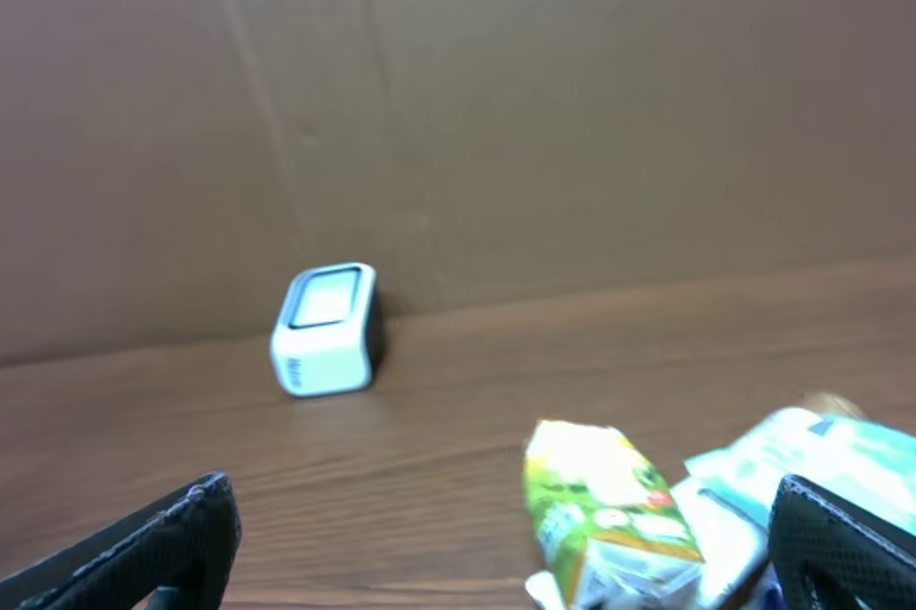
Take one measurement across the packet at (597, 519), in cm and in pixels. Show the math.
Physical size ≈ 7.0 cm
Opposite edges: (540, 542), (668, 492)
Size in the image = √((668 − 540)² + (542 − 492)²) = 137 px
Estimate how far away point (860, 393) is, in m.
0.397
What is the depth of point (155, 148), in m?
0.626
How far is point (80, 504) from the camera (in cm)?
45.3
